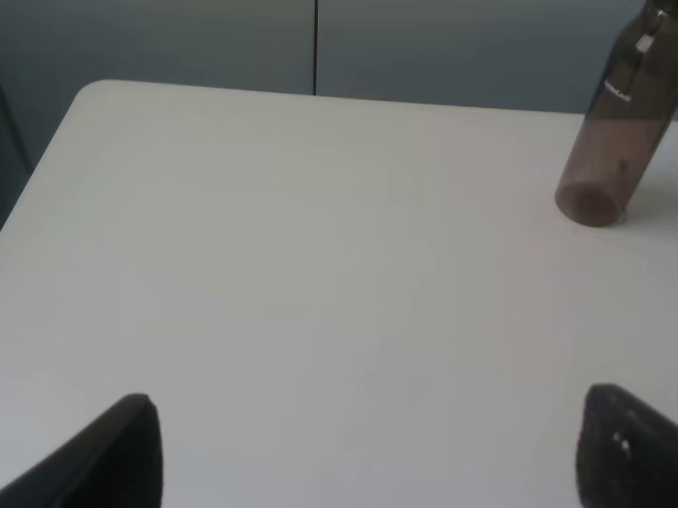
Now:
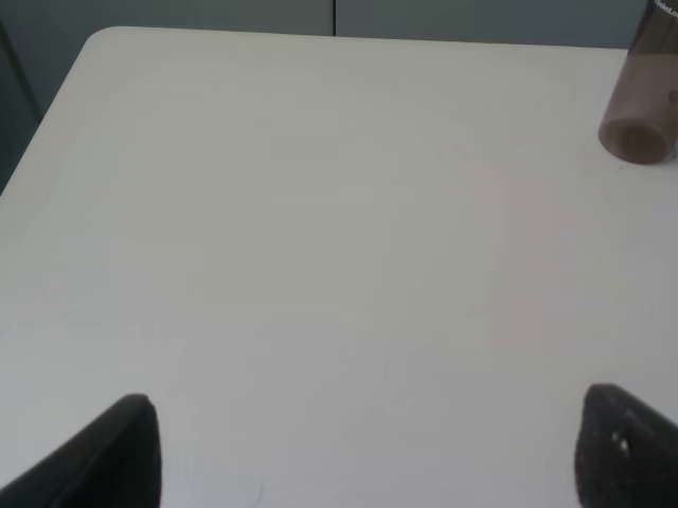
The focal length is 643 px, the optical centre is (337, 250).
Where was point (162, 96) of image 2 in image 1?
[150, 149]
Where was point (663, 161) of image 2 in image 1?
[614, 224]
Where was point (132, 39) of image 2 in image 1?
[123, 92]
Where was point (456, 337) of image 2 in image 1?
[420, 387]
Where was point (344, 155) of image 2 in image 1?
[321, 209]
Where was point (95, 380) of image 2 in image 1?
[81, 426]
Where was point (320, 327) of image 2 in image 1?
[295, 377]
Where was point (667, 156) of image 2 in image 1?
[618, 219]
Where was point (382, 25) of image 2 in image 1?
[360, 81]
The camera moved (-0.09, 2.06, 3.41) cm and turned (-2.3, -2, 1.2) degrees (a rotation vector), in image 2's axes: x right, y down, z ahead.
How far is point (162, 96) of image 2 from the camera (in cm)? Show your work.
In image 1: (150, 149)
Lens distortion: small
Corrected for the turn = (150, 149) rotated by (2.3, 2, -1.2) degrees = (171, 127)
Disparity in y = 127 - 96 = 31 px
Pixels from centre = 127 - 250 = -123 px
Depth = (focal length * move down - pixels from centre * move ahead) / disparity = (643 * 2.06 - (-123) * 3.41) / 31 = (1324.58 - (-419.43)) / 31 = 1744.01 / 31 = 56.3 cm
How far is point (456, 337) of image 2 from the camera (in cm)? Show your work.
In image 1: (420, 387)
Lens distortion: small
Corrected for the turn = (420, 387) rotated by (2.3, 2, -1.2) degrees = (445, 359)
Disparity in y = 359 - 337 = 22 px
Pixels from centre = 359 - 250 = 109 px
Depth = (focal length * move down - pixels from centre * move ahead) / disparity = (643 * 2.06 - 109 * 3.41) / 22 = (1324.58 - 371.69) / 22 = 952.89 / 22 = 43.3 cm
